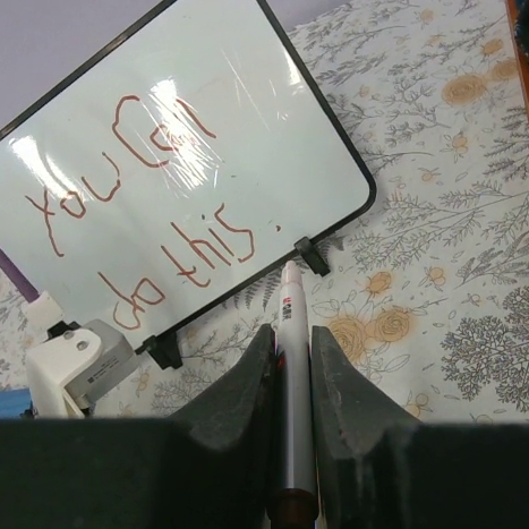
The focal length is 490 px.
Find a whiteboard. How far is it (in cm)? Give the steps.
Position in the image: (148, 189)
Opposite edges: (86, 65), (229, 295)
Apparent span = sqrt((229 - 86)^2 + (295 - 65)^2) = 271 px
True span: about 20.8 cm
Depth = focal length * true span / apparent span = 490 * 20.8 / 271 = 37.6 cm
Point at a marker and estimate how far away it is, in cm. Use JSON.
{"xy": [292, 501], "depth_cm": 8.5}
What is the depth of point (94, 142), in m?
0.380
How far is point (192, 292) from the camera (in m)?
0.423
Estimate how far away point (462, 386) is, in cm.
32.3
